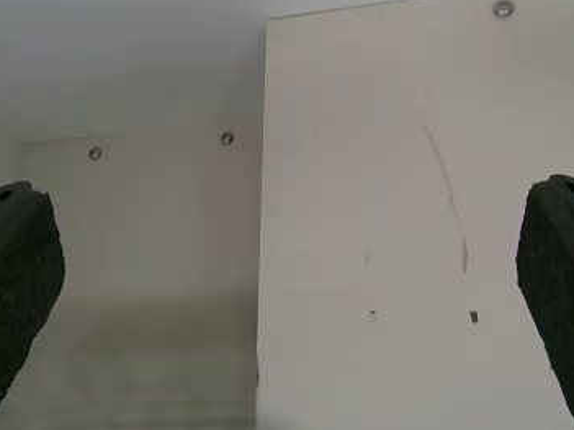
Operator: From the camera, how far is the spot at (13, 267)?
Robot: Approx. 10.2 centimetres.
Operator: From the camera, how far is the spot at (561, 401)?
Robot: Approx. 34.1 centimetres.
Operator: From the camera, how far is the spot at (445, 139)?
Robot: Approx. 40.3 centimetres.
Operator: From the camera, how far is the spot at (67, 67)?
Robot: Approx. 53.8 centimetres.
